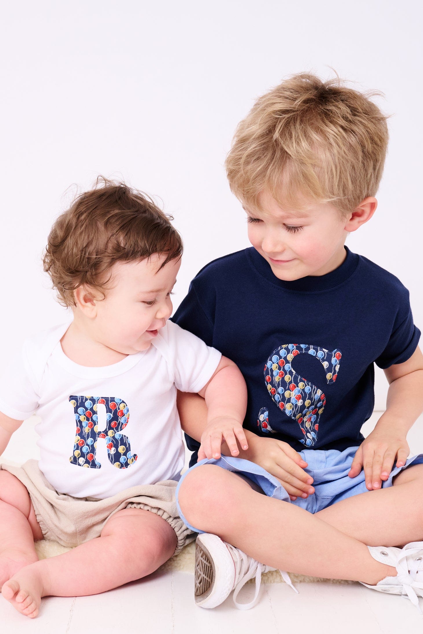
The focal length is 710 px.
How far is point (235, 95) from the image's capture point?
202 centimetres

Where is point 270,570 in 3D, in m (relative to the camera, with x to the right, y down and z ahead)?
(0.10, 0.42, 1.15)

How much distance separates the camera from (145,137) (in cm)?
202

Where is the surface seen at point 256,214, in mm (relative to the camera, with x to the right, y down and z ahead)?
(71, -164, 1152)

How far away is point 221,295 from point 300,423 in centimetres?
27

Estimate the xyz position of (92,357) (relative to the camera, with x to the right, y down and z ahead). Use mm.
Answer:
(-202, 70, 1214)

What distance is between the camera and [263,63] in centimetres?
201

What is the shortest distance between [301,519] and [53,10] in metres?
1.54

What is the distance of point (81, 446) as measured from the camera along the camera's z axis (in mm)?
1212

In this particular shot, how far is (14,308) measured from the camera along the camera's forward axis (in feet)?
6.89

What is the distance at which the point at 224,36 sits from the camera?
78.9 inches

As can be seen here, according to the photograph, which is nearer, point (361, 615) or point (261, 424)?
point (361, 615)

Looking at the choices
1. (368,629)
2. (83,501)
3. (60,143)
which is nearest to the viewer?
(368,629)

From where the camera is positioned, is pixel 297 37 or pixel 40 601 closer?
pixel 40 601

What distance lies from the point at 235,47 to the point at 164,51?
0.64ft

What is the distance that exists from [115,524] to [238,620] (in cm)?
25

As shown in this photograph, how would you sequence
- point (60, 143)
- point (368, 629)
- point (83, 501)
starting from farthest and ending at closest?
point (60, 143) → point (83, 501) → point (368, 629)

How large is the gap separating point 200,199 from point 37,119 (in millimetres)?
502

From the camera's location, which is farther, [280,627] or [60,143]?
[60,143]

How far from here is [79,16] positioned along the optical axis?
1.97 metres

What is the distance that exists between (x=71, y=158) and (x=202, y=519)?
50.0 inches

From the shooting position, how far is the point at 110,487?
1.21 m

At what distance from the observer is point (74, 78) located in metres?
1.99
